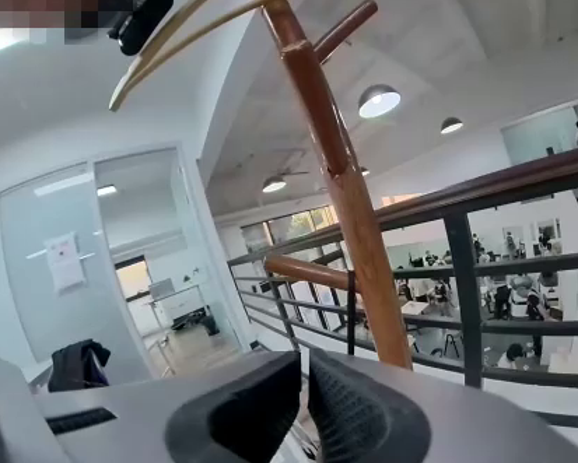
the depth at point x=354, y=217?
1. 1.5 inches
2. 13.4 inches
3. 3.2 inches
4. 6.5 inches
4. 6.5 inches
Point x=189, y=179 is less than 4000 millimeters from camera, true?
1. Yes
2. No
1. Yes
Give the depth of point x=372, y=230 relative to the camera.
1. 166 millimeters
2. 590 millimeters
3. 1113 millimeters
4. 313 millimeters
1. 166 millimeters
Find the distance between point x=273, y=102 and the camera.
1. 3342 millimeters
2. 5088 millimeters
1. 3342 millimeters
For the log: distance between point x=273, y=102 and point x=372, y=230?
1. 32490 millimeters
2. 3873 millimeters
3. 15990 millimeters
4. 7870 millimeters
2. 3873 millimeters
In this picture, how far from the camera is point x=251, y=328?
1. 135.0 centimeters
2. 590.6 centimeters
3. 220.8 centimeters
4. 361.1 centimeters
3. 220.8 centimeters
